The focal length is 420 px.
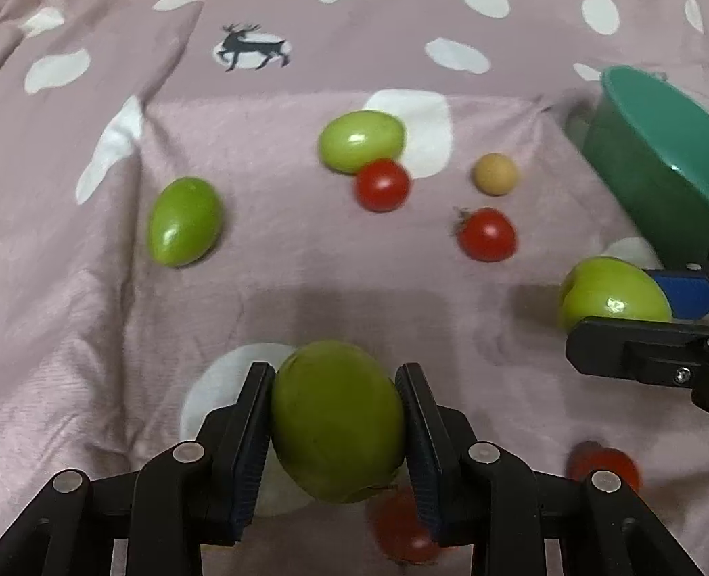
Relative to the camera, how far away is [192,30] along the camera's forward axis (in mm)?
328

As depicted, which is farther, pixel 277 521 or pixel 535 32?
pixel 535 32

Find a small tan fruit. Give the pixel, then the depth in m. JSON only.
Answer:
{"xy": [496, 175], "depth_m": 0.236}

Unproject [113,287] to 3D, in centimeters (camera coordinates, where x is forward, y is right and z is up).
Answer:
(14.9, -9.7, -0.1)

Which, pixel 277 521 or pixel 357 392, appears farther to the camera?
pixel 277 521

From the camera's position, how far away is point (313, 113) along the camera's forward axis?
0.24 m

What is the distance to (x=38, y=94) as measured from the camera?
24.8 centimetres

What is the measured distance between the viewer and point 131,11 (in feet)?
1.14

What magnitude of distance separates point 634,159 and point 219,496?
0.26m

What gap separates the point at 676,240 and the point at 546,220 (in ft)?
0.28

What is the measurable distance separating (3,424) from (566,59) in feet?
1.97

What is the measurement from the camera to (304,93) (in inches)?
9.22

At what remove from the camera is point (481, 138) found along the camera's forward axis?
264 millimetres

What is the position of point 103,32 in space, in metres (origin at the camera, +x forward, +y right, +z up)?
(0.312, -0.259, 0.262)

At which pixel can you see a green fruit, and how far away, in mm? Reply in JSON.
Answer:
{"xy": [338, 420], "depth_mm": 93}

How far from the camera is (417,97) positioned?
25.0 cm

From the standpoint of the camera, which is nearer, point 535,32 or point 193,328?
point 193,328

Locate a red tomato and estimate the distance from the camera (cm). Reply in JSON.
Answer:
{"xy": [383, 182], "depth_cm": 21.2}

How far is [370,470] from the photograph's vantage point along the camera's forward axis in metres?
0.09

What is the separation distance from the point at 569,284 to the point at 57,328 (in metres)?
0.19
